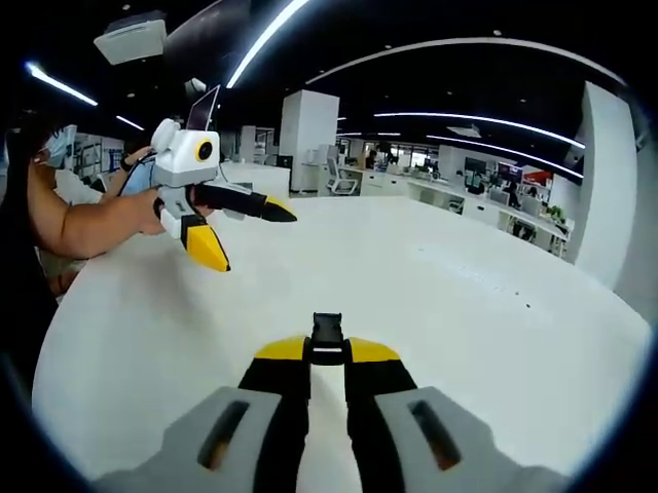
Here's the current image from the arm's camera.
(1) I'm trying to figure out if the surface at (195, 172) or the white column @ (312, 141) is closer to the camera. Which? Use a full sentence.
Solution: Looking at the surface at (195, 172) and the white column @ (312, 141), what sits nearer the lens is the surface at (195, 172).
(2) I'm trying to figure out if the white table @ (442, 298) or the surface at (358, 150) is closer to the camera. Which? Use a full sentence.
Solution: Looking at the white table @ (442, 298) and the surface at (358, 150), what sits nearer the lens is the white table @ (442, 298).
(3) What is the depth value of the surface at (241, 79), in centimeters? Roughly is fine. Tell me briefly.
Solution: The depth of the surface at (241, 79) is 345 centimeters.
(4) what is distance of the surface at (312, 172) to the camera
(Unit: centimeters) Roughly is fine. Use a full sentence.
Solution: The surface at (312, 172) appears at a camera distance of 449 centimeters.
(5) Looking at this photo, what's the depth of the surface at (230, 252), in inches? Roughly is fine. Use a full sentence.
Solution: The z-distance from the camera to the surface at (230, 252) is 12 inches.
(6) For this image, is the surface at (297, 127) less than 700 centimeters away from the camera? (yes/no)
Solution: Yes.
